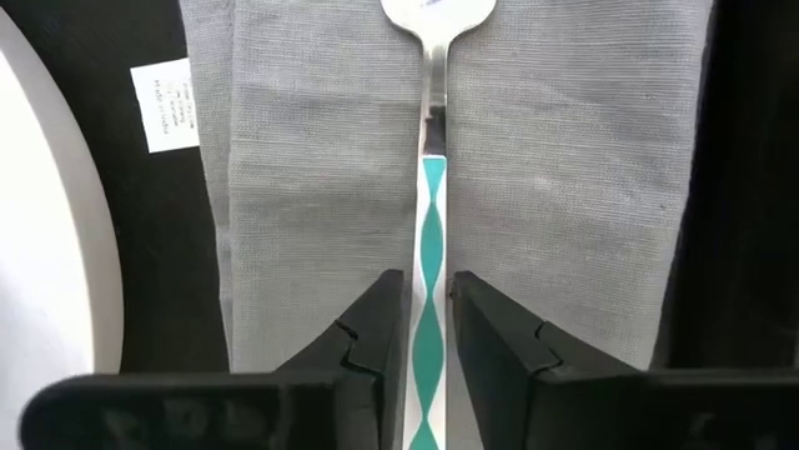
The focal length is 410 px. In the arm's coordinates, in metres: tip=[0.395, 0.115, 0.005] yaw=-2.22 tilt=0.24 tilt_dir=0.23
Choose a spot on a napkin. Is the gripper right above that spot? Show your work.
Napkin: pixel (312, 188)
Spot straight below the gripper: (437, 295)
Offset right in the picture: about -0.033 m
Offset up in the picture: about 0.027 m
Picture right, in the arm's axes = (cos(yaw), sin(yaw)) = (cos(-2.22), sin(-2.22)) = (-0.605, -0.797)
Picture up, in the arm's axes = (-sin(yaw), cos(yaw)) = (0.797, -0.605)
Move = offset right * picture right + offset up * picture up = -0.033 * (-0.605, -0.797) + 0.027 * (0.797, -0.605) = (0.041, 0.010) m
Target = tip + move = (0.395, 0.115) + (0.041, 0.010) = (0.436, 0.125) m
Length of the move = sqrt(0.041^2 + 0.010^2) = 0.042 m
Lined up (within 0.02 m)? 0.042 >= 0.02, so no
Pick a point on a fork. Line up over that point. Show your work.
Fork: pixel (431, 188)
Spot straight below the gripper: (437, 295)
Offset right in the picture: about -0.002 m
Offset up in the picture: about 0.029 m
Picture right, in the arm's axes = (cos(yaw), sin(yaw)) = (cos(-2.22), sin(-2.22)) = (-0.605, -0.797)
Picture up, in the arm's axes = (-sin(yaw), cos(yaw)) = (0.797, -0.605)
Move = offset right * picture right + offset up * picture up = -0.002 * (-0.605, -0.797) + 0.029 * (0.797, -0.605) = (0.024, -0.016) m
Target = tip + move = (0.395, 0.115) + (0.024, -0.016) = (0.419, 0.099) m
Length of the move = sqrt(0.024^2 + (-0.016)^2) = 0.029 m
Already lined up (within 0.02 m)? 0.029 >= 0.02, so no
